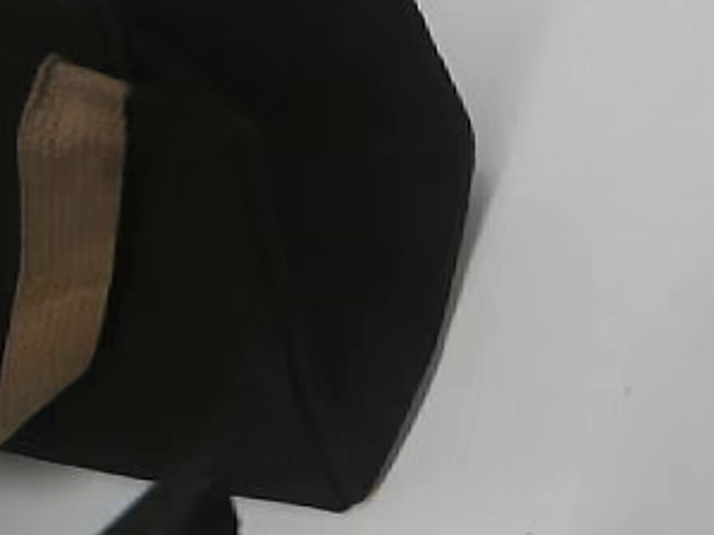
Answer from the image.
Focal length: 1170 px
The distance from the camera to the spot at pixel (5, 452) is 441 millimetres.
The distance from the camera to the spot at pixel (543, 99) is 484 millimetres.
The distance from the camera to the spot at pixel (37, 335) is 363 millimetres.
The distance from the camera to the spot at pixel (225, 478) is 410 millimetres.
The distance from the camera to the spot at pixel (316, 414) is 360 millimetres.
